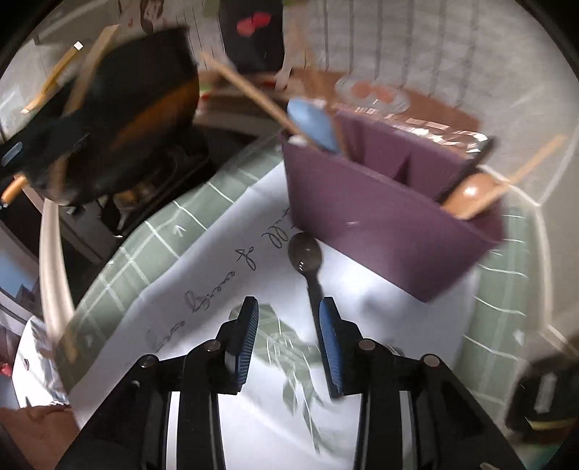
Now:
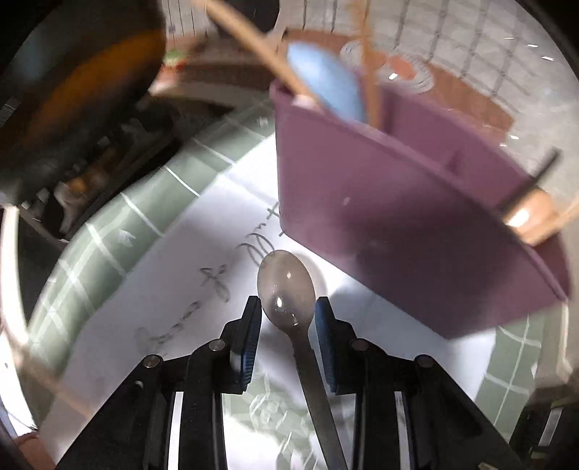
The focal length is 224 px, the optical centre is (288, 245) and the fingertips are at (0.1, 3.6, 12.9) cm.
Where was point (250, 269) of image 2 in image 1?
[271, 249]
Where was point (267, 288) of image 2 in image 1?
[283, 260]
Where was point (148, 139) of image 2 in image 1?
[190, 161]
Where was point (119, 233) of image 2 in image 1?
[173, 227]
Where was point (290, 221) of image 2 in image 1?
[298, 219]
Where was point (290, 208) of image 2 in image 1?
[296, 210]
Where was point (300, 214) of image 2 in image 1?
[303, 214]
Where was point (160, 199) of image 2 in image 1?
[205, 204]
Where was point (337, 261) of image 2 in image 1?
[334, 245]
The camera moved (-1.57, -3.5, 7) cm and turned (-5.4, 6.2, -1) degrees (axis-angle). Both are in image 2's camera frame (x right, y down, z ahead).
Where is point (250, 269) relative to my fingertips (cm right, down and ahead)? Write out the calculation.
In image 1: (271, 249)
Lens distortion: small
Corrected for the turn = (271, 249) rotated by (5.4, -6.2, 1) degrees = (246, 227)
Parallax in y = 227 - 269 = -42 px
Pixels from centre = 227 - 245 = -18 px
Depth = (focal length × move down - pixels from centre × move ahead) / parallax = (224 × (-3.5) - (-18) × 7) / (-42) = (-784 - (-126)) / (-42) = -658 / (-42) = 15.7 cm
Right of the camera = (x - centre x) × depth / focal length = (250 - 288) × 15.7 / 224 = -2.7 cm
Down from the camera = (y - centre y) × depth / focal length = (269 - 245) × 15.7 / 224 = 1.7 cm
From the fingertips = (right, down, depth) - fingertips = (-2.7, 1.7, 15.7) - (0.1, 3.6, 12.9) = (-2.8, -1.9, 2.8) cm
Would closing now pinch that exact spot? no
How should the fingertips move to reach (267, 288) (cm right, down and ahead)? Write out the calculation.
In image 1: (283, 260)
Lens distortion: small
Corrected for the turn = (283, 260) rotated by (5.4, -6.2, 1) degrees = (259, 239)
Parallax in y = 239 - 288 = -49 px
Pixels from centre = 239 - 245 = -6 px
Depth = (focal length × move down - pixels from centre × move ahead) / parallax = (224 × (-3.5) - (-6) × 7) / (-49) = (-784 - (-42)) / (-49) = -742 / (-49) = 15.1 cm
Right of the camera = (x - centre x) × depth / focal length = (267 - 288) × 15.1 / 224 = -1.4 cm
Down from the camera = (y - centre y) × depth / focal length = (288 - 245) × 15.1 / 224 = 2.9 cm
From the fingertips = (right, down, depth) - fingertips = (-1.4, 2.9, 15.1) - (0.1, 3.6, 12.9) = (-1.5, -0.7, 2.2) cm
Would closing now pinch that exact spot? no
